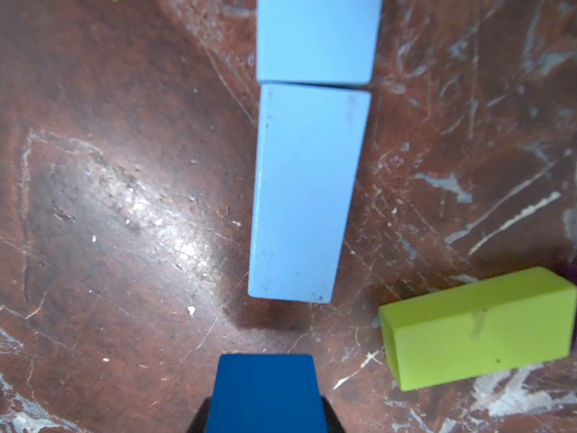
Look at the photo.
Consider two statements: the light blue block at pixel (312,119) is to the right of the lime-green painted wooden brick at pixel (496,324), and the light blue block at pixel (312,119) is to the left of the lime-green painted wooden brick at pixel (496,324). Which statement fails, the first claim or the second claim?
The first claim.
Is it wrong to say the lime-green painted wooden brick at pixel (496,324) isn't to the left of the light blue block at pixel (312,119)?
No.
